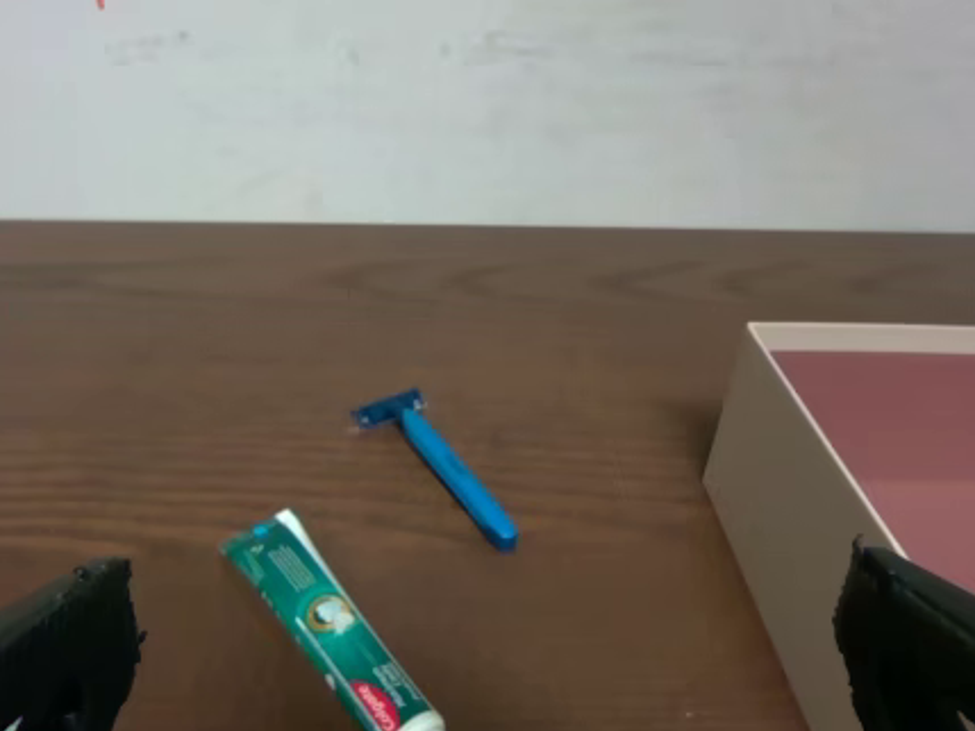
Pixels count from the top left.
The photo places the toothpaste tube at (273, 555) at a depth of 29.9 centimeters.
The horizontal offset in the image from the tool tip to the toothpaste tube is 8.0 centimeters to the left.
